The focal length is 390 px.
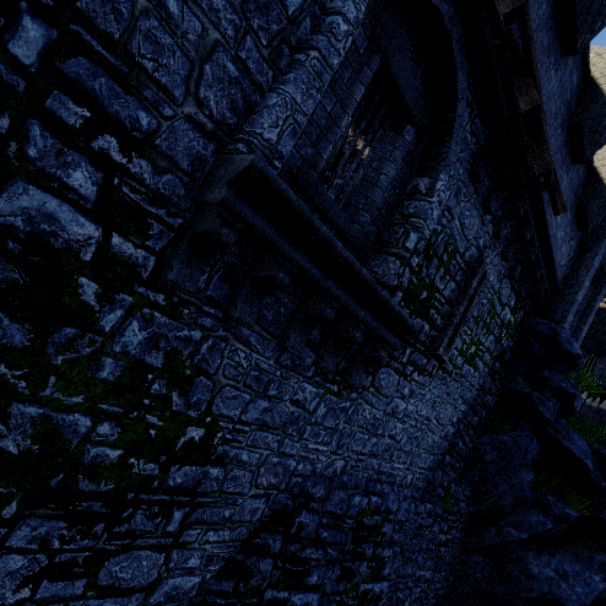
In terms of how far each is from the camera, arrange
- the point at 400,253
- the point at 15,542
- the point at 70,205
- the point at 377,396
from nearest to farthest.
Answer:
1. the point at 70,205
2. the point at 15,542
3. the point at 400,253
4. the point at 377,396

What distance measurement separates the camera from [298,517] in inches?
252

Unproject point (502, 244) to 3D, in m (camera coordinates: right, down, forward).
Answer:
(4.64, -1.34, 9.53)

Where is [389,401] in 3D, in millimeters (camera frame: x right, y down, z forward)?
(1703, 1977, 7823)

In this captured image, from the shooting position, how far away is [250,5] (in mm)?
3700

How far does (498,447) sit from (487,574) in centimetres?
426

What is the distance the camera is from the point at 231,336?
15.0 ft

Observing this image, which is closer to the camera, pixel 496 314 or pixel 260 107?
pixel 260 107

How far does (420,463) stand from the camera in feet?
32.6

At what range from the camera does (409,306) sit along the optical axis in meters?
7.29

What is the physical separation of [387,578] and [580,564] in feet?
25.3

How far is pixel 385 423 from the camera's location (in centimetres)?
799

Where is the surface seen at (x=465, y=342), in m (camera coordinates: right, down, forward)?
(3.91, 0.99, 9.72)

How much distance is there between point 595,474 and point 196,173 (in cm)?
1712

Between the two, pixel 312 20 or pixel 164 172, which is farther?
pixel 312 20

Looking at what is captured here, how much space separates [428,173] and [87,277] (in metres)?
5.59

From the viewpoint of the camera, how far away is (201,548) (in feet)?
17.0

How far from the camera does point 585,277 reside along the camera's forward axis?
15298 mm

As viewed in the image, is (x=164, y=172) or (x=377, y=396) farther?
(x=377, y=396)

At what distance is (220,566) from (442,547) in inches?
340

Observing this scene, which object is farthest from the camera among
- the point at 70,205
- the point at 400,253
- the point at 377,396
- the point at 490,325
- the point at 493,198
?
the point at 490,325

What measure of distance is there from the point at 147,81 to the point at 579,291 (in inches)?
656

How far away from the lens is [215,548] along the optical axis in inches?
212
